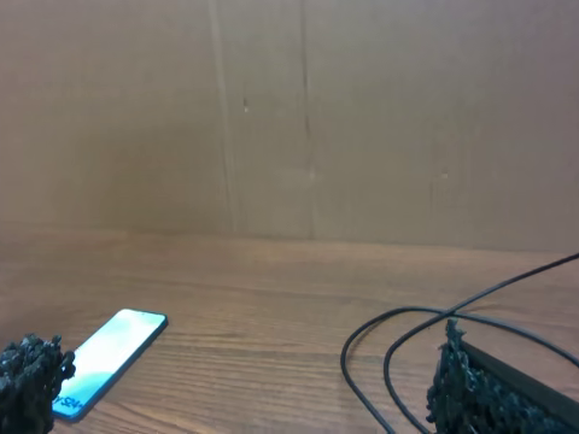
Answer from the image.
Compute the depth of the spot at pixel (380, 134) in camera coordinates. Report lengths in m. 0.580 metres
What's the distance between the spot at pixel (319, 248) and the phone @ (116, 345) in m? 0.332 metres
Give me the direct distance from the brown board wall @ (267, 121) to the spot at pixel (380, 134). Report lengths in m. 0.173 metres
